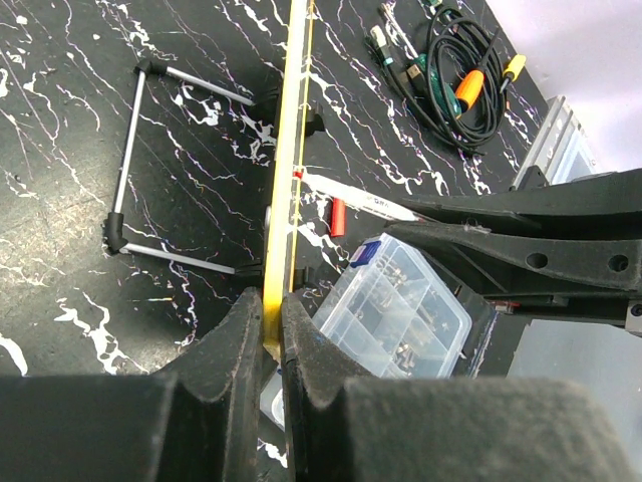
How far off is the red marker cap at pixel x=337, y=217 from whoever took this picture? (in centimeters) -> 41.2 centimetres.
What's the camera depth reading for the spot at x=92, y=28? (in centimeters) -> 30.6 centimetres.
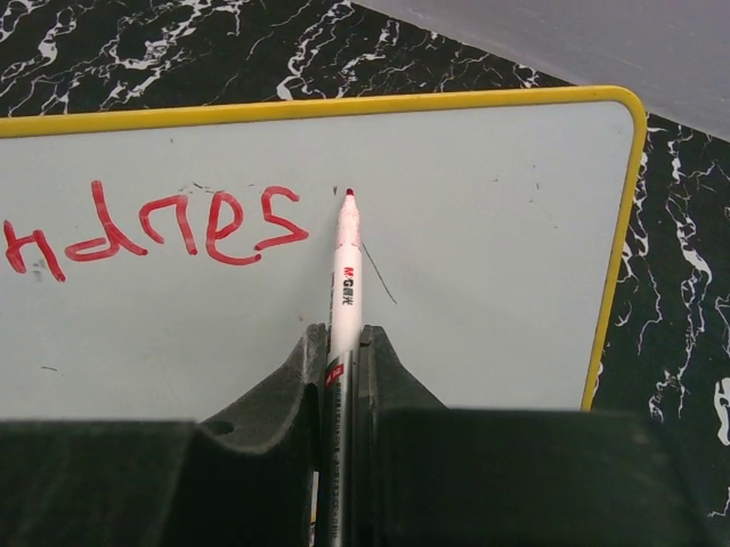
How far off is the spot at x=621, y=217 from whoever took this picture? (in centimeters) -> 22.1 centimetres.
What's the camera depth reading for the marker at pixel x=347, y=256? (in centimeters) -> 16.0 centimetres.
